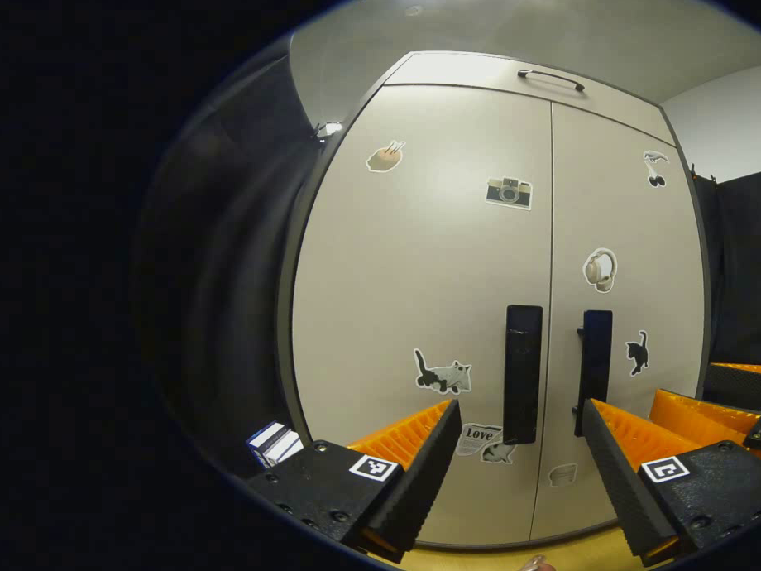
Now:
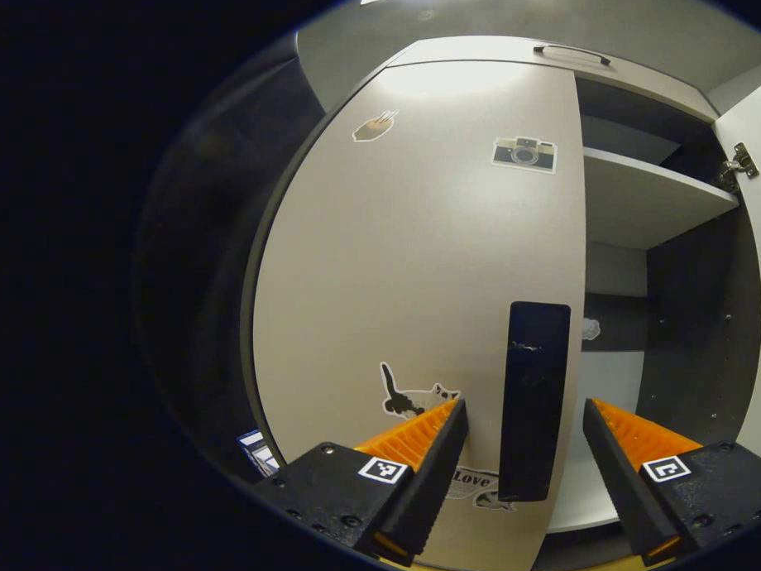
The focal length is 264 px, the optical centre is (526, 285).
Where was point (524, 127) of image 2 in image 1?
[508, 165]
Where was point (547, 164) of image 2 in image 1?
[525, 202]
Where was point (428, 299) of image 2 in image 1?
[446, 303]
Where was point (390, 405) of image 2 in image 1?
[421, 380]
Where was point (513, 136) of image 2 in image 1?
[500, 176]
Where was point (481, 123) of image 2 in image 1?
[474, 162]
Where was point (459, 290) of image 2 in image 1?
[467, 297]
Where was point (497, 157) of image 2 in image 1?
[489, 196]
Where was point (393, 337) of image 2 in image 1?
[422, 330]
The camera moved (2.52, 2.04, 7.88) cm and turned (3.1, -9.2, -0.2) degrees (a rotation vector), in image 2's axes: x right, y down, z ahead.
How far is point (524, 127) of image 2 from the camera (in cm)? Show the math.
Match in image 1: (508, 165)
Lens distortion: too large to triangulate
Depth ≈ 18.7 cm
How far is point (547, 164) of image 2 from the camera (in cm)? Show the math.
Match in image 1: (525, 202)
Lens distortion: too large to triangulate
Depth ≈ 18.1 cm
